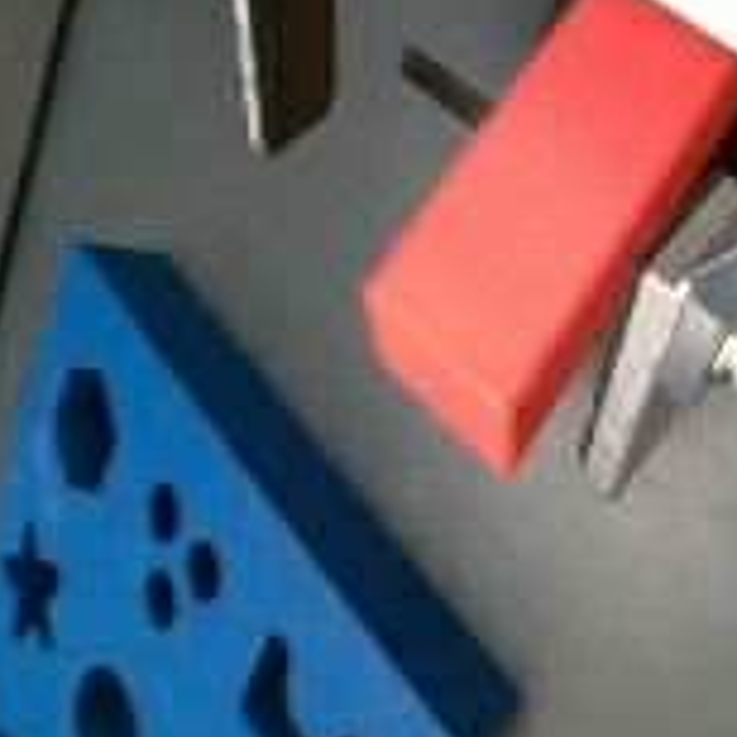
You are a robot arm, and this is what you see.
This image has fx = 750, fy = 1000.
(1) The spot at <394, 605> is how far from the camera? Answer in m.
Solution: 0.265 m.
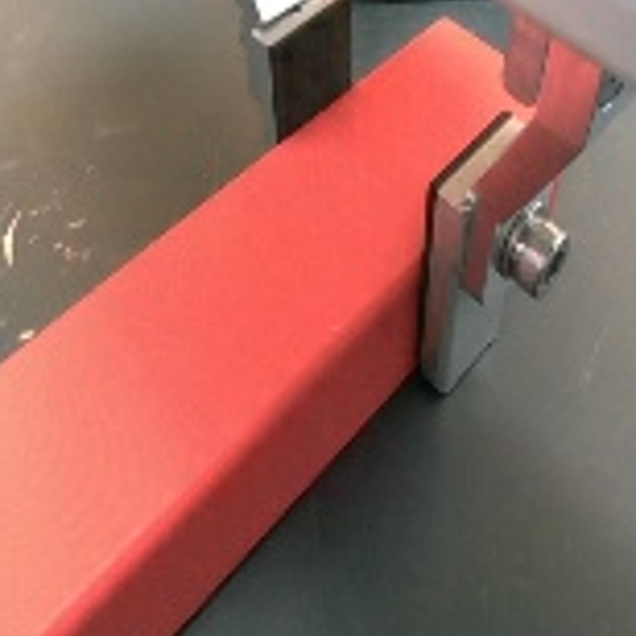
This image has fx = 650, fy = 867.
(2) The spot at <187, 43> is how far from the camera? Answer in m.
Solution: 0.206 m.
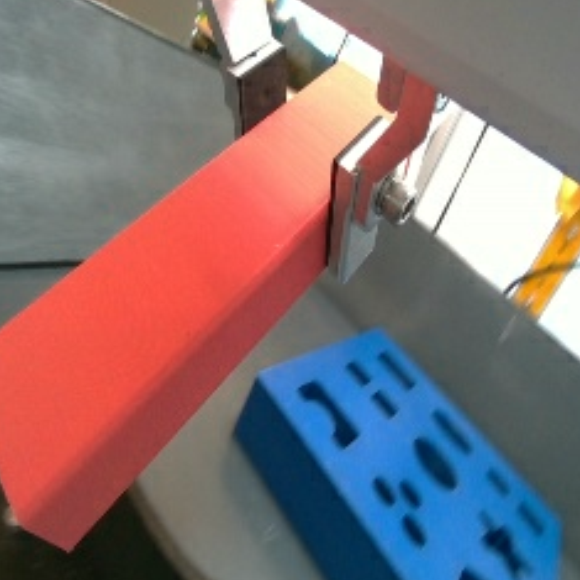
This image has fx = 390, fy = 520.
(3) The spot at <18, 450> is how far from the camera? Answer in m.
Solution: 0.083 m.
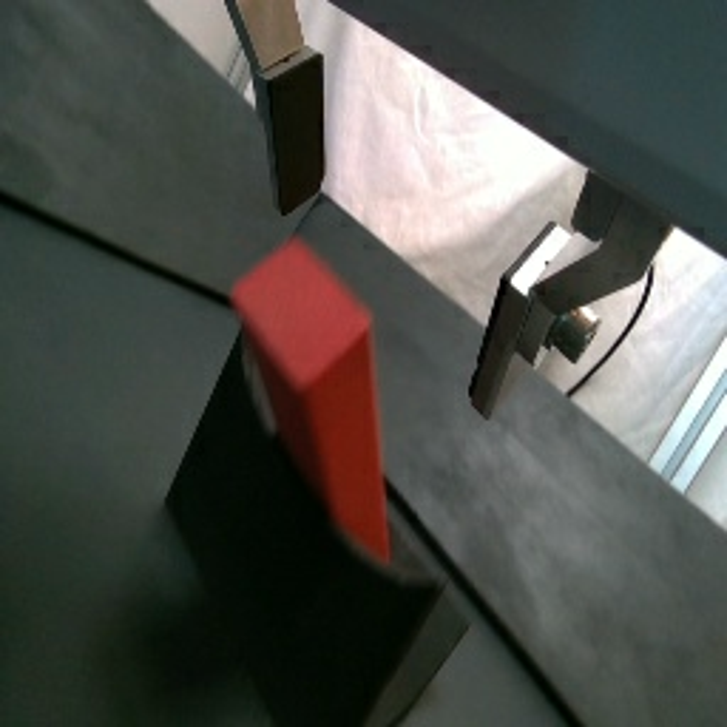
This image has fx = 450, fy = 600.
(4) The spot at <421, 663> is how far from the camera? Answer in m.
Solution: 0.221 m.
